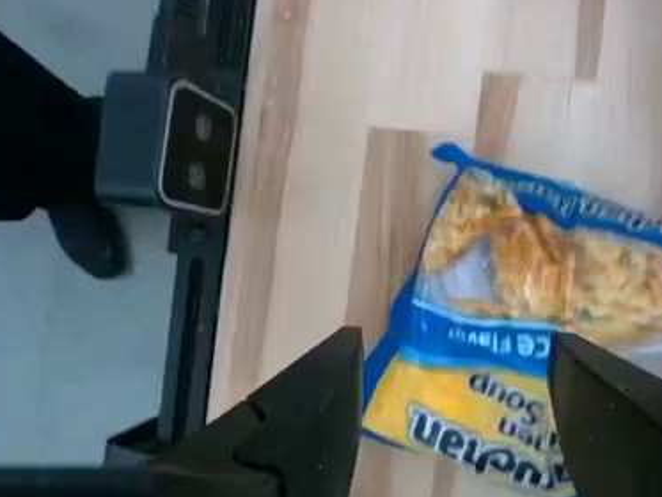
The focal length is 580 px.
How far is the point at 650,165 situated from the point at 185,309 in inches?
7.73

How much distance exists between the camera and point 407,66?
0.231 metres

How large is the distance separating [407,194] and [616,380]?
15.9 cm

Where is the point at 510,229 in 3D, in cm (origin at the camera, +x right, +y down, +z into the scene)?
(6.1, -0.6, 18.9)

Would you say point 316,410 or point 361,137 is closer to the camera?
point 316,410

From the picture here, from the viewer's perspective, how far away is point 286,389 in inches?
3.13

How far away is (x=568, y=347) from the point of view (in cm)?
9.2

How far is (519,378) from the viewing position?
0.185 metres

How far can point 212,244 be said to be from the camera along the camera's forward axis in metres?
0.250

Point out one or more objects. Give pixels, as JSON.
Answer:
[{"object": "blue noodle-soup packet", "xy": [600, 334]}]

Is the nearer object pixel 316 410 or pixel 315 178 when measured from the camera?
pixel 316 410

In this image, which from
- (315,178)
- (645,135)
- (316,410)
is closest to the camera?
(316,410)

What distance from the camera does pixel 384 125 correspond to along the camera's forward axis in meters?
0.233

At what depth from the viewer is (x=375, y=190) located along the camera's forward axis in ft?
0.766

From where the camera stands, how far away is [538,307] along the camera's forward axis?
17.8cm

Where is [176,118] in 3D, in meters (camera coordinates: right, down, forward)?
(-0.052, -0.044, 0.204)

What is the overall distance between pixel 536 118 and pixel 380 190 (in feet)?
0.222

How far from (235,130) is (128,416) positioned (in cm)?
14.8
